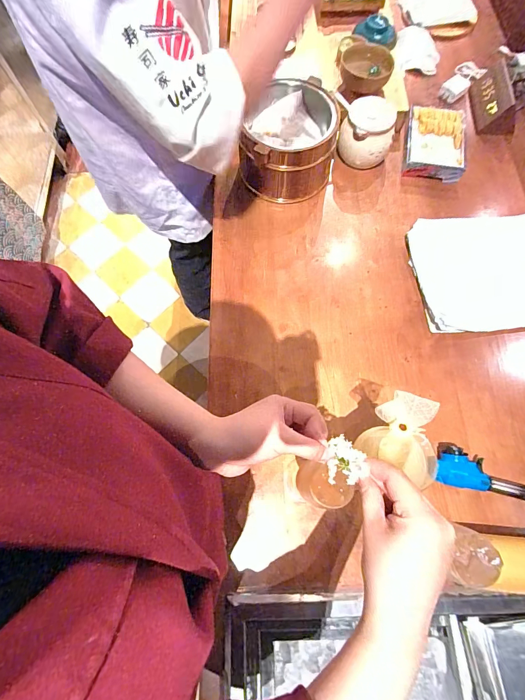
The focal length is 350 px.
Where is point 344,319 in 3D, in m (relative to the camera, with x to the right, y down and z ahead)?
(0.151, -0.055, 0.646)

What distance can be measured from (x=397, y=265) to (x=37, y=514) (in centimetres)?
68.7

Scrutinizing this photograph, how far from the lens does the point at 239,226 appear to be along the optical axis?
0.720 meters

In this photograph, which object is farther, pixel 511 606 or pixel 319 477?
pixel 511 606

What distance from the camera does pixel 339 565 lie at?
518mm

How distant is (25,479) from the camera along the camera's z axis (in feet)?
0.572

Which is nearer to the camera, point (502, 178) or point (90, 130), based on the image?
point (90, 130)

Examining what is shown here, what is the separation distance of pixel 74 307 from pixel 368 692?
0.410 metres

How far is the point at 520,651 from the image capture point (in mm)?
470

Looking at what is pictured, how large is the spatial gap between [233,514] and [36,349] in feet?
1.340

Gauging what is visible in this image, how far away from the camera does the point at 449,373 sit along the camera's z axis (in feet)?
2.018

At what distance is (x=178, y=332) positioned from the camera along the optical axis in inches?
61.96

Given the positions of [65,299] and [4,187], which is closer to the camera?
[65,299]

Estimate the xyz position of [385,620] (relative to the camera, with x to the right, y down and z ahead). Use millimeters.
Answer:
(95, 208, 269)

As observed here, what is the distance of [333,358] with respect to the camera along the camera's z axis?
0.627 meters

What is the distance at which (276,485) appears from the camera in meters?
0.557

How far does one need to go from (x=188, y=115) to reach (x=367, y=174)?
0.503 metres

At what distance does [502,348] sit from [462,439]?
186 mm

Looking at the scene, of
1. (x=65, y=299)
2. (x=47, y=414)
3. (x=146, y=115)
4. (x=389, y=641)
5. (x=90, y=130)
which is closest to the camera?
(x=47, y=414)

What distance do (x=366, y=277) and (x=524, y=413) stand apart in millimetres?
365

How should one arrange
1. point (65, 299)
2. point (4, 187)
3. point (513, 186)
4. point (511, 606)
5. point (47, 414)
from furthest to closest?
1. point (4, 187)
2. point (513, 186)
3. point (511, 606)
4. point (65, 299)
5. point (47, 414)

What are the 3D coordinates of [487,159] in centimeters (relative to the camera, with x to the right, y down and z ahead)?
(50.1, -42.5, 78.0)

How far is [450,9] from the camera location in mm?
954
